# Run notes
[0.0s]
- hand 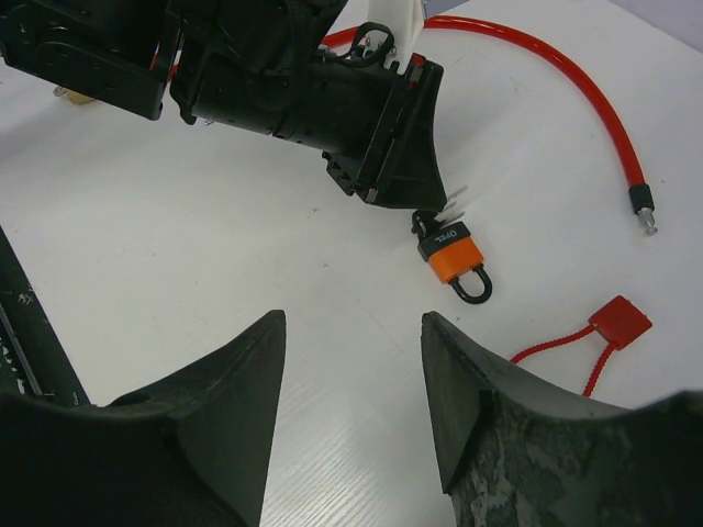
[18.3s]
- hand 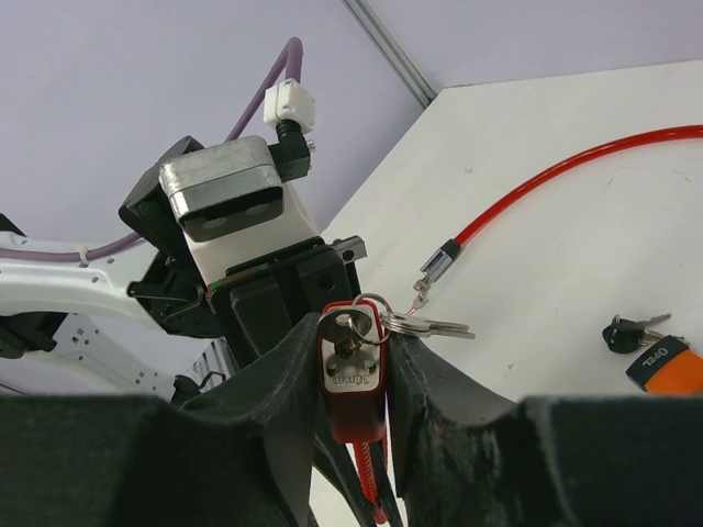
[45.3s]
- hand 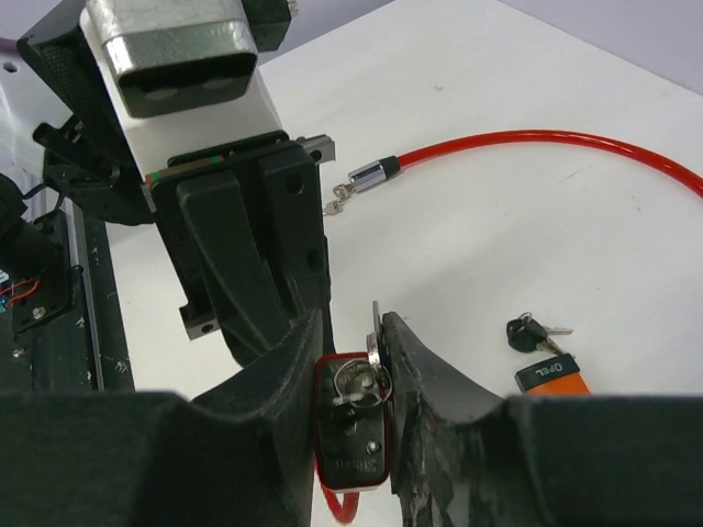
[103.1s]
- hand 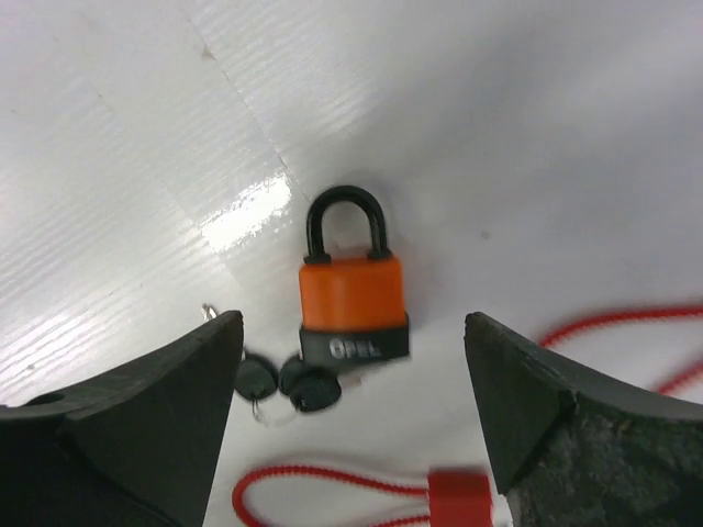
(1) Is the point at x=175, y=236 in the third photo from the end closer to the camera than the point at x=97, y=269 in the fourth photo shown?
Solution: no
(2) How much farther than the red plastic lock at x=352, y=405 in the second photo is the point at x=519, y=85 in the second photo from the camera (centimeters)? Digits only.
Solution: 61.8
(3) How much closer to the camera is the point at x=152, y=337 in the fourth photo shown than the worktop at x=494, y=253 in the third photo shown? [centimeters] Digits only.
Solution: 22.2
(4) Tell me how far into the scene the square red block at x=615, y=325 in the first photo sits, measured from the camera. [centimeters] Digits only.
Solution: 34.1
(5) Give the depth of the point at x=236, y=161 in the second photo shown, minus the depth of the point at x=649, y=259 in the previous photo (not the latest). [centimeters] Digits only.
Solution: -22.9
